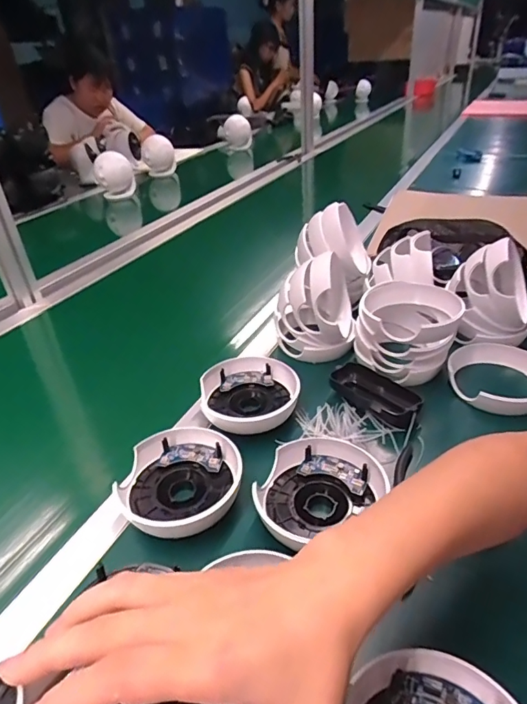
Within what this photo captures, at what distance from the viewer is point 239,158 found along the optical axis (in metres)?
2.141

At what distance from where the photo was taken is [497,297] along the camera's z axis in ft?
1.911

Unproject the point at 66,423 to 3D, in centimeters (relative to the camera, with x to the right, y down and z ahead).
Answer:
(-43.7, 15.8, 101.5)

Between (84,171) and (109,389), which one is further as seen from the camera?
(84,171)

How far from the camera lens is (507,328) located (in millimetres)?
617

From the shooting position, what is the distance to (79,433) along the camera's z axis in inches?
40.79

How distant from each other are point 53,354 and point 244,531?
2.228 feet

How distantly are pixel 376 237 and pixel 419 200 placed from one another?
263mm

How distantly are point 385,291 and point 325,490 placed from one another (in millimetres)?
289

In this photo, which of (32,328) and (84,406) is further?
(84,406)

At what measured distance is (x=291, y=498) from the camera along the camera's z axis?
1.391ft

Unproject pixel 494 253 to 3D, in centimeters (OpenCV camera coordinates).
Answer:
(30.9, -13.2, 61.4)

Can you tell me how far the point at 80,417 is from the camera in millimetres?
1027

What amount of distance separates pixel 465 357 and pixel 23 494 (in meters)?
0.935

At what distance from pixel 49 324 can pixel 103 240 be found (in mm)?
727

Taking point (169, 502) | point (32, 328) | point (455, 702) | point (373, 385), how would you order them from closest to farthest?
point (455, 702) < point (169, 502) < point (373, 385) < point (32, 328)

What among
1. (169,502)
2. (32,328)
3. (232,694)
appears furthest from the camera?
(32,328)

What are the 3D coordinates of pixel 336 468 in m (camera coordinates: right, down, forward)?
(0.070, 0.111, 0.439)

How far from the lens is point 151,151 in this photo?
165.2 cm

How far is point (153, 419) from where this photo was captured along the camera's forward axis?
113.4 centimetres

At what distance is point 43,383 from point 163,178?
42.08 inches

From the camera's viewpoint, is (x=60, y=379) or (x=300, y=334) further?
(x=60, y=379)

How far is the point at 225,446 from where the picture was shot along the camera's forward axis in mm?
467
